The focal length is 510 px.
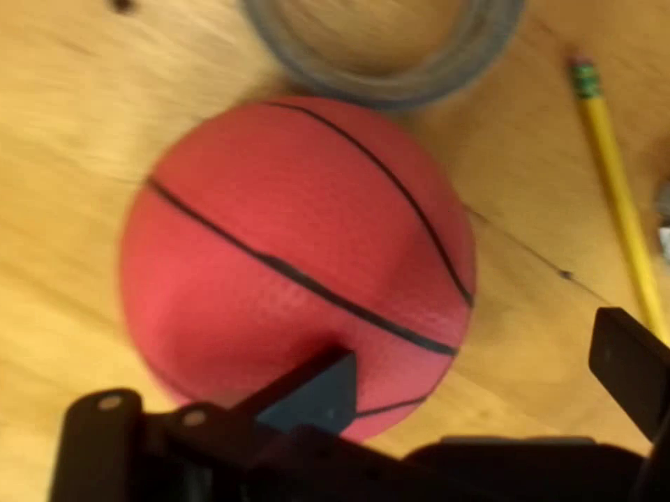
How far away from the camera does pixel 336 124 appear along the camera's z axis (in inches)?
6.11

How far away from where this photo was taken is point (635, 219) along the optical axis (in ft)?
0.747

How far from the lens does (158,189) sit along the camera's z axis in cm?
15.6

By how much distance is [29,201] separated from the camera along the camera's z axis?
23.2 cm

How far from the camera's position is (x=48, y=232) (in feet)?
0.780

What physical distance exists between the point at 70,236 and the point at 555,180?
22.1 cm

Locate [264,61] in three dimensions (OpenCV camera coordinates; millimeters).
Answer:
(-28, -76, 207)

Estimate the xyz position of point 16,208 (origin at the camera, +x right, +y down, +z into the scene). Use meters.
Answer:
(-0.140, -0.019, 0.233)

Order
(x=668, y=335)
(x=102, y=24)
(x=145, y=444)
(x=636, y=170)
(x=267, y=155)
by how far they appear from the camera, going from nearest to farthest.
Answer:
(x=145, y=444) → (x=267, y=155) → (x=102, y=24) → (x=636, y=170) → (x=668, y=335)

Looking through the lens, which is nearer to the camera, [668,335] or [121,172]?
[121,172]

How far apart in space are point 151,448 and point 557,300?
0.211 meters

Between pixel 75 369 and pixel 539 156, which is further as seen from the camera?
pixel 75 369

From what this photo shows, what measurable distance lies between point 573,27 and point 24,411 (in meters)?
0.322

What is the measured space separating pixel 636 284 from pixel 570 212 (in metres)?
0.052

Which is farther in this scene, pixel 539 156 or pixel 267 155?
pixel 539 156

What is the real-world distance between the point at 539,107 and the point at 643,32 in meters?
0.048

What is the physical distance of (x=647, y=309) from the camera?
0.245m

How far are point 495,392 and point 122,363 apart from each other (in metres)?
0.195

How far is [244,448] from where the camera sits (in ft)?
0.316

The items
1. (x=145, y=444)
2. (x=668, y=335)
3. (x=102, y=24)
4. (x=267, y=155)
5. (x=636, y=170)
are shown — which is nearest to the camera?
(x=145, y=444)

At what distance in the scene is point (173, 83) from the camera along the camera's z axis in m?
0.211

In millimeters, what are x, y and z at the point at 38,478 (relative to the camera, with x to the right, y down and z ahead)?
(-167, 129, 298)

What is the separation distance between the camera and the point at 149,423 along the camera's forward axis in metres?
0.101
